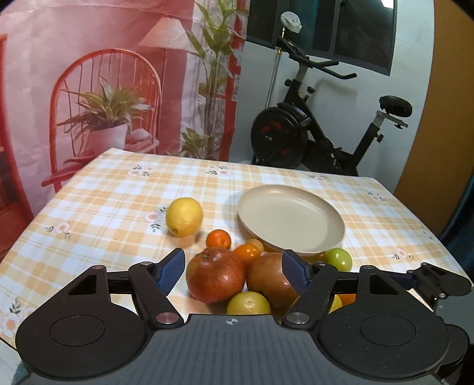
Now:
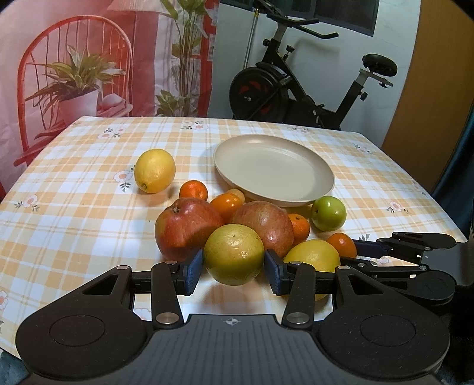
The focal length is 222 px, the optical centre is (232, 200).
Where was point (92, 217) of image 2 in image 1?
[124, 252]
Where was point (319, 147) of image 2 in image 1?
[334, 196]
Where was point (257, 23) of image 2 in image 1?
[279, 62]
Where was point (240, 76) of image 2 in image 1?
[262, 115]
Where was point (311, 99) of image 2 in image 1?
[329, 142]
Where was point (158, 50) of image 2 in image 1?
[185, 88]
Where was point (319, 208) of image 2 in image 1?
[328, 259]
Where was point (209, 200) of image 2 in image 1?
[232, 249]
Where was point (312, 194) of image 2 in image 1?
[323, 245]
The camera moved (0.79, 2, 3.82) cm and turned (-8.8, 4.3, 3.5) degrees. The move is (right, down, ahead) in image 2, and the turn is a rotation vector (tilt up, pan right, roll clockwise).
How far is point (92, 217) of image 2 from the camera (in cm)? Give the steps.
Same point in image 1: (124, 252)
Lens distortion: too large to triangulate
Depth ≈ 24.2 cm
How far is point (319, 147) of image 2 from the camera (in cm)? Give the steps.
Same point in image 1: (334, 196)
Lens distortion: too large to triangulate
Depth ≈ 47.6 cm
